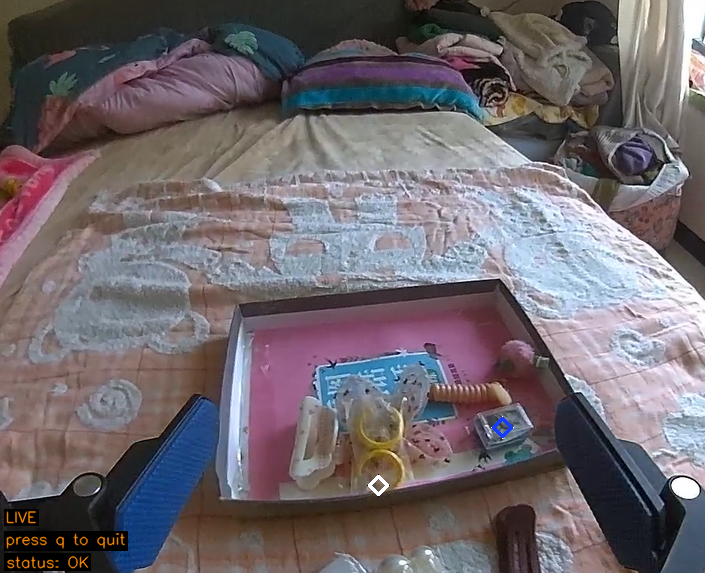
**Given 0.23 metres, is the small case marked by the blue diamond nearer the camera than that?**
no

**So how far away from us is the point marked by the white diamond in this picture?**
Estimated at 0.287 metres.

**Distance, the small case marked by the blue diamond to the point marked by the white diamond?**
Straight line: 0.117 metres.

